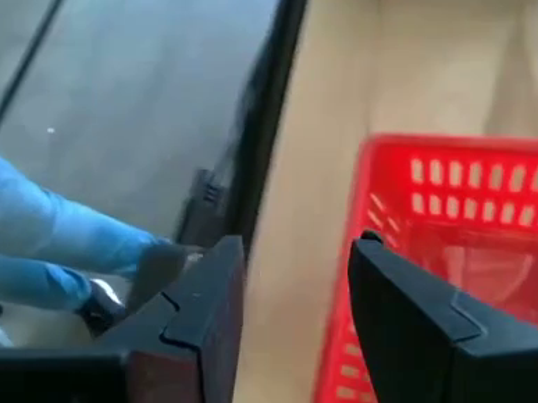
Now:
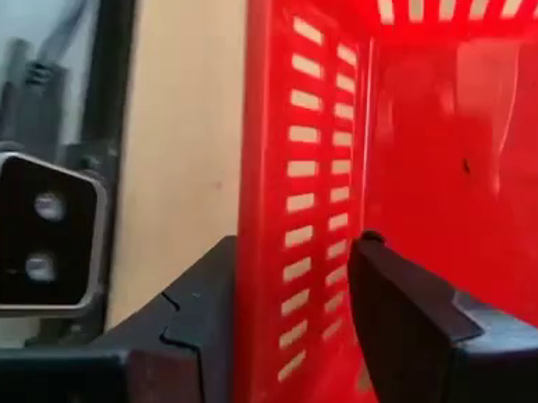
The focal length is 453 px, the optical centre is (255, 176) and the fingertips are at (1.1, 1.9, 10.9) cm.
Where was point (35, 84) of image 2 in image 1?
[208, 200]
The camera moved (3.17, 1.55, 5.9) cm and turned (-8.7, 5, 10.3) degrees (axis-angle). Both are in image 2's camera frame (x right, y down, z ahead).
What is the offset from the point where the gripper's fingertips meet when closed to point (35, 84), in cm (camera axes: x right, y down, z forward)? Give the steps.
In image 1: (208, 200)
Lens distortion: small
Without the rotation = (208, 200) rotated by (8.7, -5, -10.3) degrees = (166, 143)
Disparity in x = 166 - 35 = 131 px
Pixels from centre = 166 - 255 = -89 px
Depth = (focal length * move right - pixels from centre * move ahead) / disparity = (453 * 3.17 - (-89) * 5.9) / 131 = (1436.01 - (-525.1)) / 131 = 1961.11 / 131 = 15.0 cm
Right of the camera = (x - centre x) * depth / focal length = (35 - 255) * 15.0 / 453 = -7.3 cm
Down from the camera = (y - centre y) * depth / focal length = (84 - 176) * 15.0 / 453 = -3.0 cm
Offset = (right, down, depth) - fingertips = (-7.3, -3.0, 15.0) - (1.1, 1.9, 10.9) = (-8.4, -4.9, 4.1) cm
Between the fingers? no
